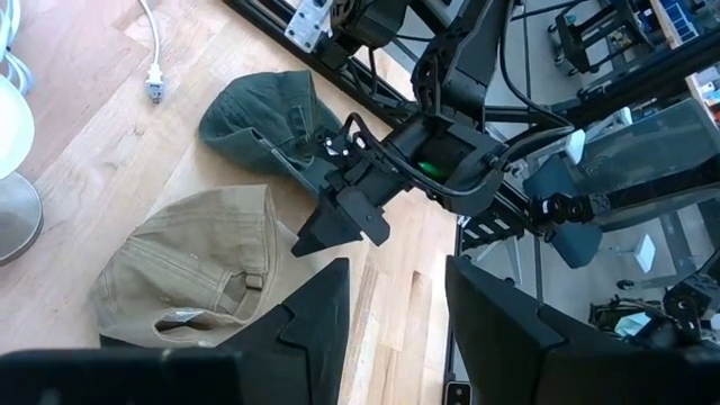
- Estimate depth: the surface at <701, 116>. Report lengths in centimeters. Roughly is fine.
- Close to 187 cm.
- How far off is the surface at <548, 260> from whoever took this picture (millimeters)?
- Close to 2561 mm.
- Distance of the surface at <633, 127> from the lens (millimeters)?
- About 2103 mm from the camera.
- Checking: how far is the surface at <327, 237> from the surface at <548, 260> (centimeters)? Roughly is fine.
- Approximately 259 cm.
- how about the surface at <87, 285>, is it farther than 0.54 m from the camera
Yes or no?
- no
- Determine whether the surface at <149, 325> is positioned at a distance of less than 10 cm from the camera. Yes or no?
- no
